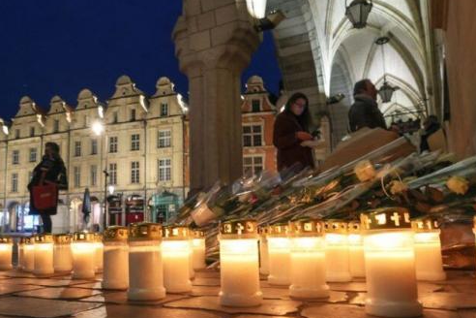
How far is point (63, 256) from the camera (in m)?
3.424
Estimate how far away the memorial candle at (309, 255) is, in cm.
209.8
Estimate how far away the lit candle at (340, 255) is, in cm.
264.3
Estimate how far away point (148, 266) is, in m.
2.139
